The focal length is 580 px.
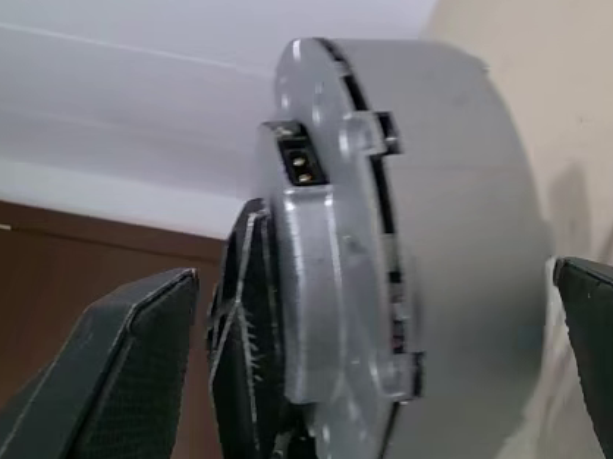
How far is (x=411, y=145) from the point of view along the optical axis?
8.8 cm

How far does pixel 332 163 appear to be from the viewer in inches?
3.81

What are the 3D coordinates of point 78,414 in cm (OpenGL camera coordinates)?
(-2.4, -1.9, -6.1)

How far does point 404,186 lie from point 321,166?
0.82 inches

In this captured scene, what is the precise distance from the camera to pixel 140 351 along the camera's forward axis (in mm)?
75

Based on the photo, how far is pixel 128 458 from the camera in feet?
0.231

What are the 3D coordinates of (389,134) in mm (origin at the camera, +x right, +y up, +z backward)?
(13, 14, -88)

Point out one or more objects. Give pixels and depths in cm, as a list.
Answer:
- motor housing (464, 217): 8.6 cm
- lid (326, 248): 9.4 cm

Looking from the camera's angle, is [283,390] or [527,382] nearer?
[527,382]

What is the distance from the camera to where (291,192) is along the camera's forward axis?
0.316 feet

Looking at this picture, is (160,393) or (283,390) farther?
(283,390)

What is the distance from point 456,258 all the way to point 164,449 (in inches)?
1.97

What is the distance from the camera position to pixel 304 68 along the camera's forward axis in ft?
0.360

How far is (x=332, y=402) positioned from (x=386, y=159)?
4.6 cm

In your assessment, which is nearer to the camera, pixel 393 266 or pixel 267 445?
pixel 393 266

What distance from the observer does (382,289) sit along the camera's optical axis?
82 mm

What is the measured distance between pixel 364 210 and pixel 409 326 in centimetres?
1.8

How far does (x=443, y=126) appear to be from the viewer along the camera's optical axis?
91 millimetres
